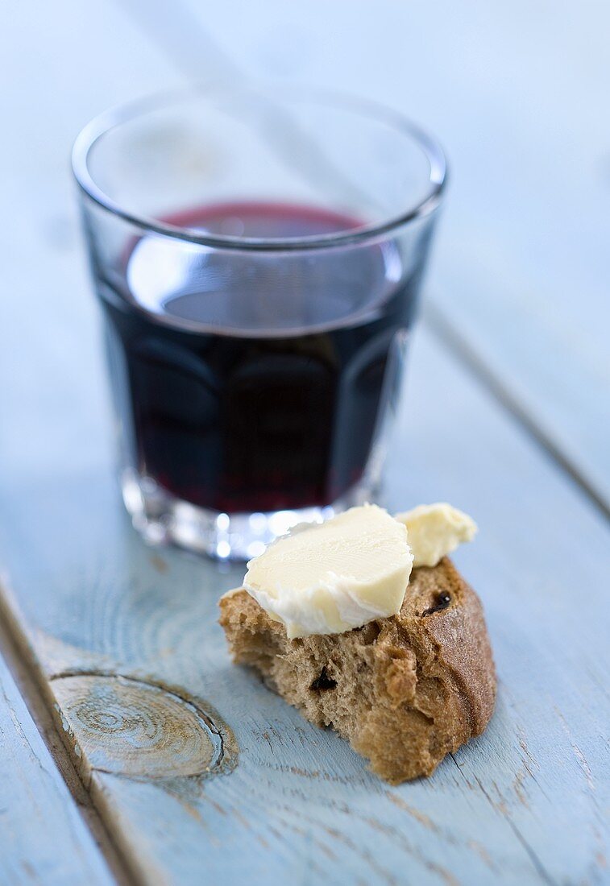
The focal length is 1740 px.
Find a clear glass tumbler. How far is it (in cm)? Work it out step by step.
Location: (254, 301)
Opposite edges: (236, 556), (267, 92)
Size in pixels = √((267 - 236)² + (556 - 92)²) = 465 px
Real size ≈ 9.8 cm
Distance = focal length · real size / size in pixels = 1740 · 9.8 / 465 = 36.7 cm
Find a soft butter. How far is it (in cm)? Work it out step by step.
Location: (334, 573)
Opposite edges: (256, 599), (408, 548)
Size in pixels = √((408 - 256)² + (599 - 548)²) = 160 px
Real size ≈ 2.9 cm
Distance = focal length · real size / size in pixels = 1740 · 2.9 / 160 = 31.5 cm
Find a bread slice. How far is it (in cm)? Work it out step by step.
Location: (382, 672)
Opposite edges: (230, 650), (494, 688)
Size in pixels = √((494 - 230)² + (688 - 650)²) = 267 px
Real size ≈ 4.8 cm
Distance = focal length · real size / size in pixels = 1740 · 4.8 / 267 = 31.3 cm
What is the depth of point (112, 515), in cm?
38.1
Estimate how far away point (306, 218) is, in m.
0.384
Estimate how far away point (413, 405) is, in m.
0.421
